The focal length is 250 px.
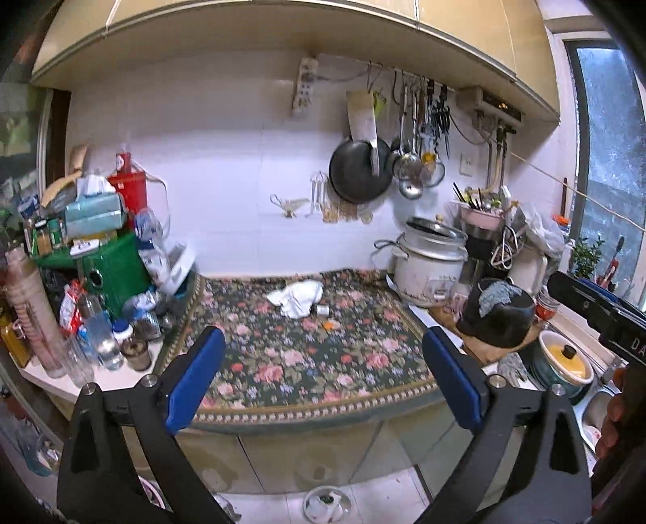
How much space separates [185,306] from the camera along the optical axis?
0.634 m

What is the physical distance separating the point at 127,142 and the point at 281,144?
0.546m

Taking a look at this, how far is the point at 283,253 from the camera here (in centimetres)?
85.2

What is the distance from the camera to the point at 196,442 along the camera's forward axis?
396mm

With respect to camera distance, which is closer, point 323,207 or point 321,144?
point 321,144

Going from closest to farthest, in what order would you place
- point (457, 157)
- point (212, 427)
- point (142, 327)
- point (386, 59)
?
point (212, 427), point (142, 327), point (386, 59), point (457, 157)

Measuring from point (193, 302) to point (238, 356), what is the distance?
0.844 feet

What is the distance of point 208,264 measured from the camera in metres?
0.803

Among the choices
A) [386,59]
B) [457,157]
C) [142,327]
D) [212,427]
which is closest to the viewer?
[212,427]

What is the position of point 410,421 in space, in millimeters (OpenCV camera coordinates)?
(224, 416, 512)

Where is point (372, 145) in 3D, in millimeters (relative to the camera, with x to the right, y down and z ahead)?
(148, -343, 678)

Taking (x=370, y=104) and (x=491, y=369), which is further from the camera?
(x=370, y=104)

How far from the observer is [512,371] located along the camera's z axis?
0.456 metres

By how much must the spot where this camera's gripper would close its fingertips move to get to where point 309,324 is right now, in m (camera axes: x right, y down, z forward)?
(-0.039, 0.147, 0.550)

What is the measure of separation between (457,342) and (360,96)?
0.766 m

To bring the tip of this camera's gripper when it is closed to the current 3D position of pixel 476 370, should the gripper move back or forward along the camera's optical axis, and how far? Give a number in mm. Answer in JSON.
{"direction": "back", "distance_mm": 56}

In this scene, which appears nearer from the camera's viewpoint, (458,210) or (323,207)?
(323,207)

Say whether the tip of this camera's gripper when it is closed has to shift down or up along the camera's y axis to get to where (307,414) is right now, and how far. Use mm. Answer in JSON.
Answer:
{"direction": "down", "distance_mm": 258}

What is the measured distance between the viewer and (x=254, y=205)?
76.7 centimetres

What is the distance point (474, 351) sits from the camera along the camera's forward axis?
542mm

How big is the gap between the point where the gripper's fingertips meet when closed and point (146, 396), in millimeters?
94

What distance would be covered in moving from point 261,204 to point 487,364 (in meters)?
0.820

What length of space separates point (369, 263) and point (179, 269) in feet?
2.189

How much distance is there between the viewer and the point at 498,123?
28.98 inches

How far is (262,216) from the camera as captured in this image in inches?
30.98

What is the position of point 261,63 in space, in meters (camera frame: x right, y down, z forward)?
(-0.195, -0.618, 0.580)

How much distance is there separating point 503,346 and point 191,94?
1210mm
